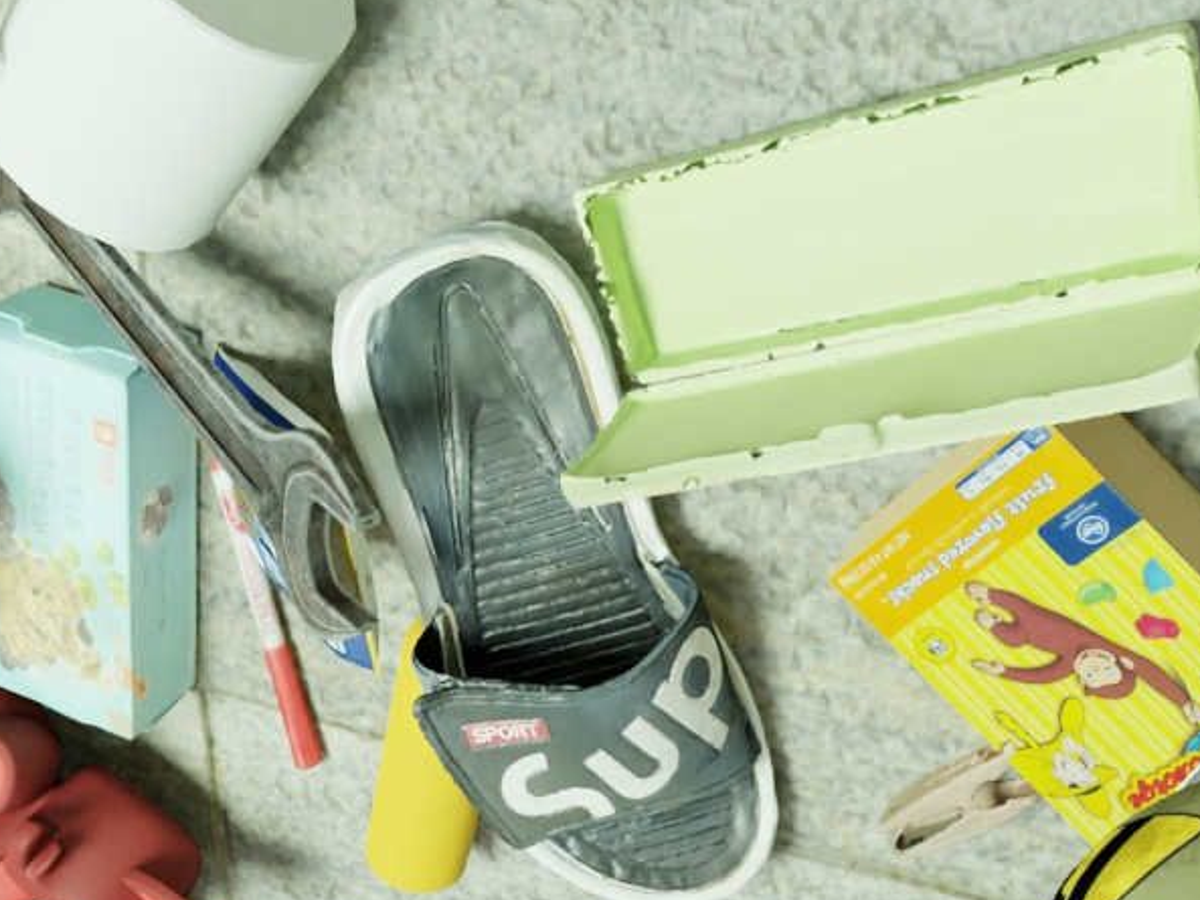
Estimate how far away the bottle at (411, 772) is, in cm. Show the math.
Opposite edges: (434, 631), (387, 884)
Physical size parallel to the image plane ≈ 10.0 cm
Size in pixels = √((434 - 387)² + (884 - 631)²) = 257 px
Focal length ≈ 1860 px
Depth = focal length · physical size / size in pixels = 1860 · 10.0 / 257 = 72.4 cm
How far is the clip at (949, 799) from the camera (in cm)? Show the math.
Opposite edges: (893, 846), (1024, 778)
Physical size parallel to the image plane ≈ 5.1 cm
Size in pixels = √((1024 - 893)² + (846 - 778)²) = 148 px
Depth = focal length · physical size / size in pixels = 1860 · 5.1 / 148 = 64.1 cm
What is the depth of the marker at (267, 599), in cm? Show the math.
Opposite edges: (224, 470), (310, 768)
Physical size parallel to the image plane ≈ 12.6 cm
Size in pixels = √((310 - 224)² + (768 - 470)²) = 310 px
Depth = focal length · physical size / size in pixels = 1860 · 12.6 / 310 = 75.6 cm
